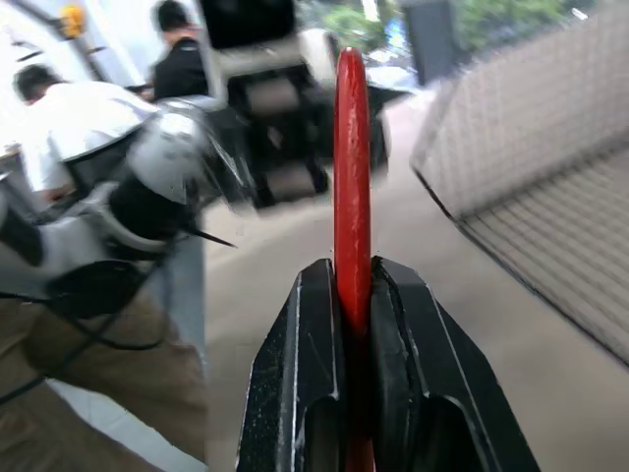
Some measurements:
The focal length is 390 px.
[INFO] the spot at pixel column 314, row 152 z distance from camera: 6.6 inches
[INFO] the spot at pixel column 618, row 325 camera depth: 8.4 inches
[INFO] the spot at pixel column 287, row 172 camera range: 6.6 inches
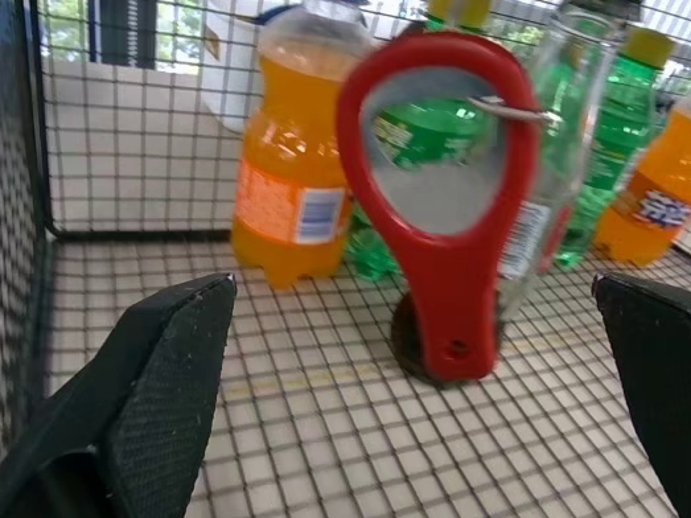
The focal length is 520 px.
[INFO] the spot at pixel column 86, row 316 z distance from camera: 9.2 inches
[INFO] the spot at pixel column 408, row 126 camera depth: 9.7 inches
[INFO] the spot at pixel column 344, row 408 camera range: 8.9 inches
